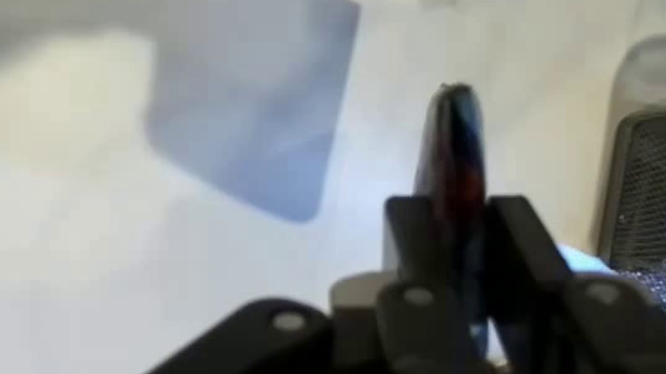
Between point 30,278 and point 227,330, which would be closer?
point 227,330

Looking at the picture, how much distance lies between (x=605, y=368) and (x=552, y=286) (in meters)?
0.03

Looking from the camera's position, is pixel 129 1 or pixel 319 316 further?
pixel 129 1

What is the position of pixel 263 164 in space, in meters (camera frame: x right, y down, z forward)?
(-0.024, -0.008, 0.310)

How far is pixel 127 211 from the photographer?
29.0cm

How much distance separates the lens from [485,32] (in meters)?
0.34

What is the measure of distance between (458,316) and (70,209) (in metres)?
0.18

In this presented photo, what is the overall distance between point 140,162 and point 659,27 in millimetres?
226

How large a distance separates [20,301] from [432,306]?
19.4cm

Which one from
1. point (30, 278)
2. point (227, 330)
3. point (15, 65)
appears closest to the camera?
point (227, 330)

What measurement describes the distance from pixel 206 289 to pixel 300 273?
37 mm

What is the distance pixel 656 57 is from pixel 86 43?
0.24m

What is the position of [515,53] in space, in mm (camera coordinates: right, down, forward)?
(69, -51, 349)

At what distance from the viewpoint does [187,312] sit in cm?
31.6

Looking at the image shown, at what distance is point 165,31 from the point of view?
0.28m

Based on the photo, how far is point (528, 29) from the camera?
13.69 inches

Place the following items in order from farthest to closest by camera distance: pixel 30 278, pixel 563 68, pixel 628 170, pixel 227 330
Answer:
pixel 628 170
pixel 563 68
pixel 30 278
pixel 227 330

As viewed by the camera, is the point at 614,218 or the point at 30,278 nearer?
the point at 30,278

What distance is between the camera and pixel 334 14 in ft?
0.99

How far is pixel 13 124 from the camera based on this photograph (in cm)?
26.2

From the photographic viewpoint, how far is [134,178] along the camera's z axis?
28.8cm

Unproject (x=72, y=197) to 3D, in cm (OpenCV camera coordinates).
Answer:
(-8.1, 0.3, 27.9)

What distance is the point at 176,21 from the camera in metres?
0.28
